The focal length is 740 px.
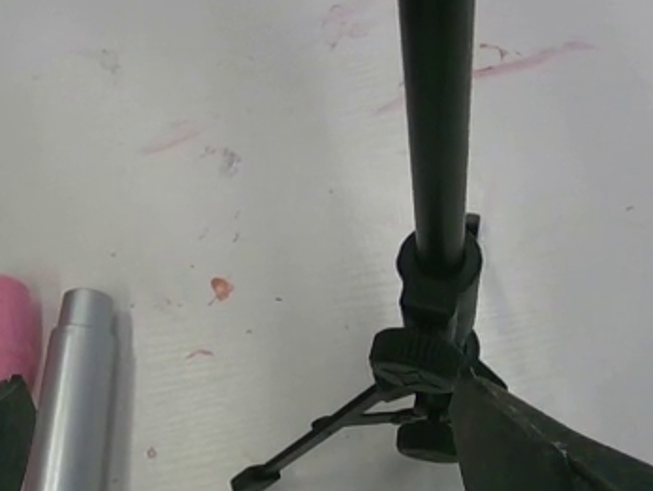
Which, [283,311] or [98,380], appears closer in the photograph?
[98,380]

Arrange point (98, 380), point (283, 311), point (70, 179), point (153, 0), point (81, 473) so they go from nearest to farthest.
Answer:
1. point (81, 473)
2. point (98, 380)
3. point (283, 311)
4. point (70, 179)
5. point (153, 0)

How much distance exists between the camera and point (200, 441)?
0.331m

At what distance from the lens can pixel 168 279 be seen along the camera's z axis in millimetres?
371

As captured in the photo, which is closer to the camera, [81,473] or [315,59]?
[81,473]

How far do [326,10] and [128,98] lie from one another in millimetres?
124

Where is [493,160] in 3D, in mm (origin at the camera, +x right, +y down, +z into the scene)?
(81, -41, 372)

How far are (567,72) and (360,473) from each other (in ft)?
0.738

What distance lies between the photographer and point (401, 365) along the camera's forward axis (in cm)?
16.8

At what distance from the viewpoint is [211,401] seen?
33.9cm

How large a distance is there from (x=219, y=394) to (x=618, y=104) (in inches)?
9.38

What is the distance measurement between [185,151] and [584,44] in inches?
8.43

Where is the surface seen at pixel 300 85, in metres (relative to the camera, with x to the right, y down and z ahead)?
(-0.015, -0.087, 0.410)

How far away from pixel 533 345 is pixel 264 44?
0.225 m

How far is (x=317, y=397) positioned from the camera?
0.332m

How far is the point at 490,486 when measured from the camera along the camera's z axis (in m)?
0.126

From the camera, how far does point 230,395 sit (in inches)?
13.35

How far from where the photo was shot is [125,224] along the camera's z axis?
0.389m

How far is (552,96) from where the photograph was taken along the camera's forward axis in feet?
1.253

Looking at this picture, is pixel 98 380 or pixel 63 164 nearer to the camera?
pixel 98 380

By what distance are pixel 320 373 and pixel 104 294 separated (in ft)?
0.369

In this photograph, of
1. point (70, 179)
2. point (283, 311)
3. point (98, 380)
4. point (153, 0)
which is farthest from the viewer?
point (153, 0)

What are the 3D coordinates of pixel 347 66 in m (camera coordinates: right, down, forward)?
(0.011, -0.097, 0.411)
